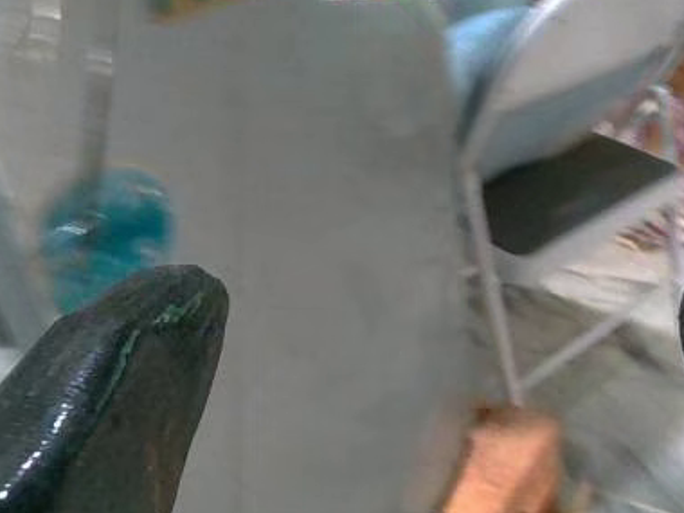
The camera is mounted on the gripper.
Query: What's the depth to the spot at <38, 351>? Answer in inches. Tell me briefly.
Result: About 2.9 inches from the camera.
Query: Tell which is farther away: the spot at <247, 105> or the spot at <44, 438>. Tell me briefly.
Result: Looks like the spot at <247, 105>.
Query: Give me the range from the camera to the spot at <87, 486>. Answer in inches. Tell me briefly.
Result: 2.6 inches, roughly.
